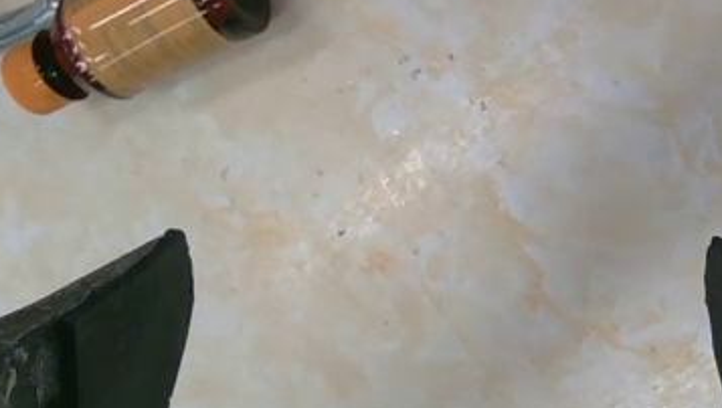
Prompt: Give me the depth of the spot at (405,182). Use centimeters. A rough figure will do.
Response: 33cm

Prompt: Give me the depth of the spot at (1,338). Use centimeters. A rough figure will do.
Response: 10cm

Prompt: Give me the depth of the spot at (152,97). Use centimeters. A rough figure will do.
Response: 36cm

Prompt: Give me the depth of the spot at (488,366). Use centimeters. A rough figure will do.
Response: 33cm

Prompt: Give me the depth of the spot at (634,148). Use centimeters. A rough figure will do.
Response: 30cm

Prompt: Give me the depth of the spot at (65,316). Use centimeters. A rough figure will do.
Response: 11cm

